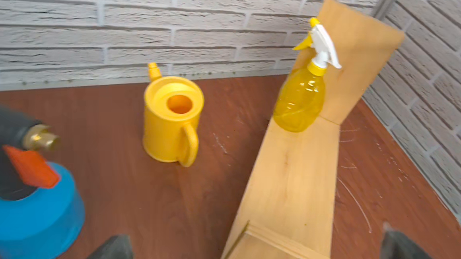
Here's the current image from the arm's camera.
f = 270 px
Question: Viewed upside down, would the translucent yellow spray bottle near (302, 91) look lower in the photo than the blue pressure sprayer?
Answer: Yes

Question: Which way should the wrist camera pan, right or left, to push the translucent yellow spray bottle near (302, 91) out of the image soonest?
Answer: Left

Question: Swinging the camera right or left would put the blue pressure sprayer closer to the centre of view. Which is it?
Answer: Left

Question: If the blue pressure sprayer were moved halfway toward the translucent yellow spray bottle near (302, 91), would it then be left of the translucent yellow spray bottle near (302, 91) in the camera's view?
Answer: Yes

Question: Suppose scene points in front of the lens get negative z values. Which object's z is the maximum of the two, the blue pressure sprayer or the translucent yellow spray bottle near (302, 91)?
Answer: The blue pressure sprayer

